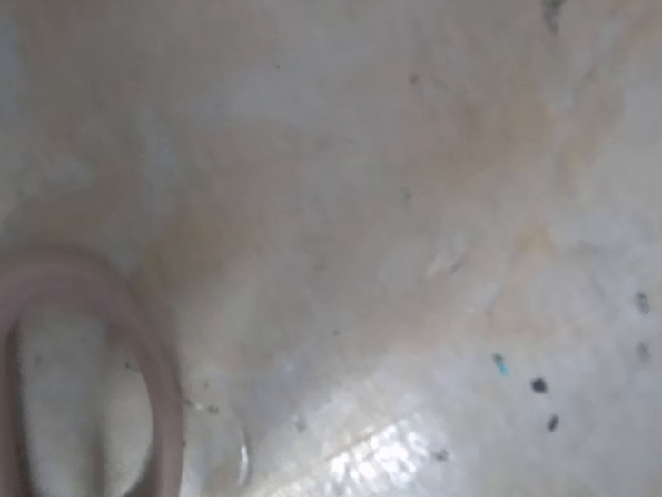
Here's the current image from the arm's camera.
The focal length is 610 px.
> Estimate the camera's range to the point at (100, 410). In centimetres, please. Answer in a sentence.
I'd estimate 9.6 cm.
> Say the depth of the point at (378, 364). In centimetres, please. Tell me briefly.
Maybe 11.1 cm.
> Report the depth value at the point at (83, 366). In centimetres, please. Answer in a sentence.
The camera is 9.4 cm from the point at (83, 366).
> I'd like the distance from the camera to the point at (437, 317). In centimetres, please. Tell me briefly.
Somewhere near 11.2 cm.
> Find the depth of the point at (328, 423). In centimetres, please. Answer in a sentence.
It's about 11.1 cm away.
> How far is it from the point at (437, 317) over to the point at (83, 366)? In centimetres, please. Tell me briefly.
Looks like 5.9 cm.
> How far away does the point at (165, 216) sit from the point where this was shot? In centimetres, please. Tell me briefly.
Maybe 9.3 cm.
